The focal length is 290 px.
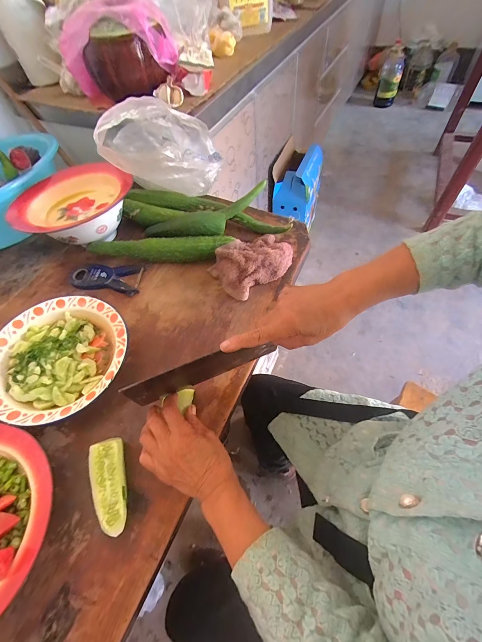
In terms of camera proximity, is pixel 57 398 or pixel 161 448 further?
pixel 57 398

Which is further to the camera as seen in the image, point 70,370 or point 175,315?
point 175,315

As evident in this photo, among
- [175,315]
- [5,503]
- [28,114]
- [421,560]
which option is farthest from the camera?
[28,114]

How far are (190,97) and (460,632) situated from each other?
2.999 ft

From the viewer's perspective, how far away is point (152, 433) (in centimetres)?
36.2

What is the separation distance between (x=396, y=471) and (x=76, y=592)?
14.52 inches

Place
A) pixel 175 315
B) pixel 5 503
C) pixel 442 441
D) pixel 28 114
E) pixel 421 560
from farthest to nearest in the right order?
pixel 28 114 → pixel 175 315 → pixel 5 503 → pixel 442 441 → pixel 421 560

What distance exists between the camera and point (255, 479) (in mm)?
919

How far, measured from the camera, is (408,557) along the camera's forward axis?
227mm

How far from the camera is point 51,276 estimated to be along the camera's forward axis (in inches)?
22.51

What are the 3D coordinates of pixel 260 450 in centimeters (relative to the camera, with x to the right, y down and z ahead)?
(5.4, 35.5, 78.8)

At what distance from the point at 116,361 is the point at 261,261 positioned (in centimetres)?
29.5

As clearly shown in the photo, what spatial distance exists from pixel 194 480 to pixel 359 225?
161.7 centimetres

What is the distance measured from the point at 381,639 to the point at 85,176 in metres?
0.81

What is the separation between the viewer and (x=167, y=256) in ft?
1.82

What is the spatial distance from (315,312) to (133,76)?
2.217ft

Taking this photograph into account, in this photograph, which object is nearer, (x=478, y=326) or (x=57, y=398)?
(x=57, y=398)

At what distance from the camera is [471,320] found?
1168mm

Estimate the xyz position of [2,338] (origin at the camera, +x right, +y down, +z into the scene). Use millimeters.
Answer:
(-380, 28, 458)

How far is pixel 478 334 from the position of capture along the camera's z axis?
3.815 ft

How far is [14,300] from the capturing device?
0.54 meters

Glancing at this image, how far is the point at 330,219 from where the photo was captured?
5.595 feet

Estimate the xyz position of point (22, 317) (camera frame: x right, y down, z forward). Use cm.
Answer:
(-36.4, -0.5, 47.9)
